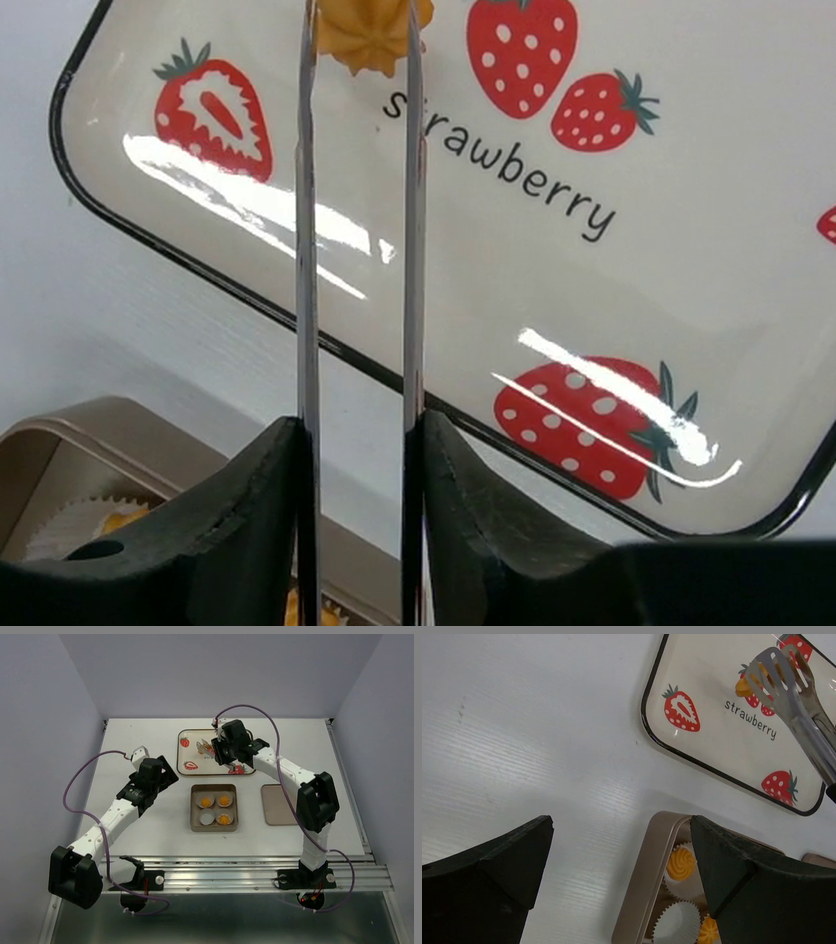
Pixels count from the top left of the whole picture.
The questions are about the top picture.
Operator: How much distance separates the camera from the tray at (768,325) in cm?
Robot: It's 27.0 cm away.
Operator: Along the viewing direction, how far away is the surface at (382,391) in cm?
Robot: 27.6 cm from the camera.
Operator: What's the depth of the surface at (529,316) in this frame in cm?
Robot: 27.2 cm from the camera.
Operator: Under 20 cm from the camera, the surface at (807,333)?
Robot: no
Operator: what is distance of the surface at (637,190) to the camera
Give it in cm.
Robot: Somewhere near 27.1 cm.
